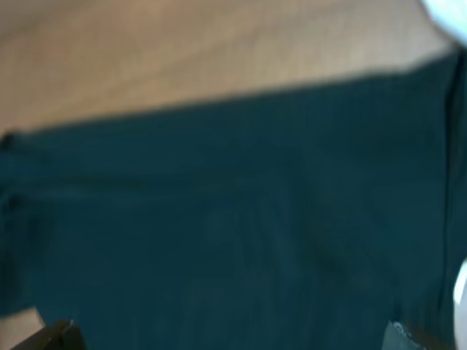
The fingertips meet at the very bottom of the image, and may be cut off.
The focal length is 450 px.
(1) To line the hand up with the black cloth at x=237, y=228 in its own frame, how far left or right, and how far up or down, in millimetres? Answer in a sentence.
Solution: Shift 4 millimetres right and 166 millimetres down.
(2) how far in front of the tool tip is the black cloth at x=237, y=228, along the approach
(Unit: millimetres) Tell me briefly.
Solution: About 326 millimetres, forward only.
